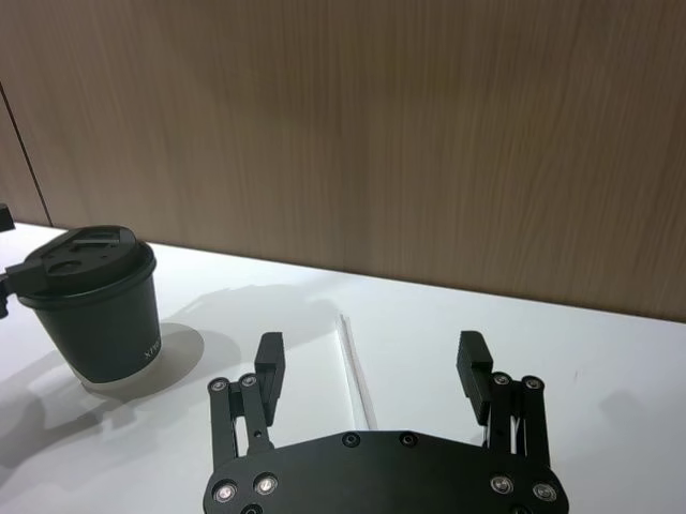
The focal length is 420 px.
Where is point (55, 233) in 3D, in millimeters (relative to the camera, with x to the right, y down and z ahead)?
(-382, -32, 562)

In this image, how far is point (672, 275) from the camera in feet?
1.210

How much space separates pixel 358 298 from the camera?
17.28 inches

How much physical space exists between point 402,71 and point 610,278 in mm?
268

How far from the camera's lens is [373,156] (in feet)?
1.280

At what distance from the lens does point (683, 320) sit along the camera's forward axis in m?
0.392

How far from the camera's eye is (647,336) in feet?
1.254

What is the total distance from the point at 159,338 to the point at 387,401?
0.201 m

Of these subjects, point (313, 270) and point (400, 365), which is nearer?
point (400, 365)

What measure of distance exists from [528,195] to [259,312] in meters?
0.276

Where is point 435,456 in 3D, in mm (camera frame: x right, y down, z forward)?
(25, 52, 110)

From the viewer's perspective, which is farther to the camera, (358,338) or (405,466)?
(358,338)

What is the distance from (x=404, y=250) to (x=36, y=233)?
0.493m

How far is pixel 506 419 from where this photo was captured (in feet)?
0.454

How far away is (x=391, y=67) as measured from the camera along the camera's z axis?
34.5 centimetres

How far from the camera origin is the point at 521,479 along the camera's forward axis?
0.338ft

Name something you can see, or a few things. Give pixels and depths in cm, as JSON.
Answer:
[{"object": "straw", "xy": [353, 368], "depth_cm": 35.8}]

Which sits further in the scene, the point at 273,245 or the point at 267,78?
the point at 273,245
